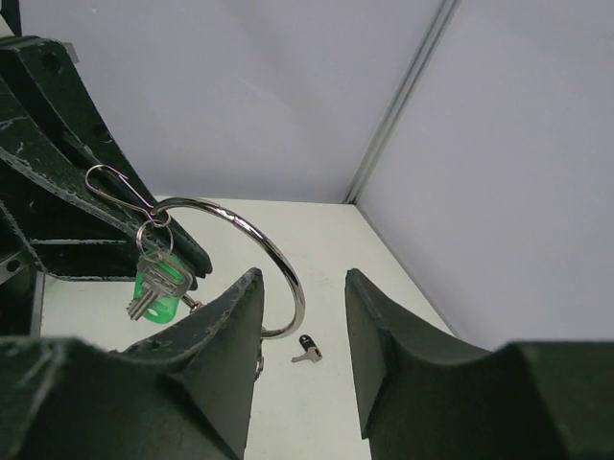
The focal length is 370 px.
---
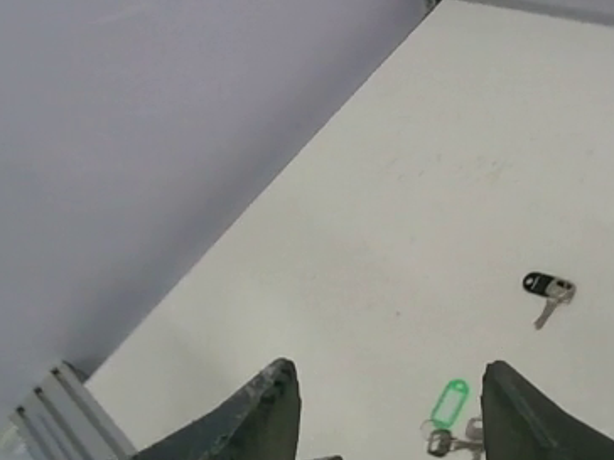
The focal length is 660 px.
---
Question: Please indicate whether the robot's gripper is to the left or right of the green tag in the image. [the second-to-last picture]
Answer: Right

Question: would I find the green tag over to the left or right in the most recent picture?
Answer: Right

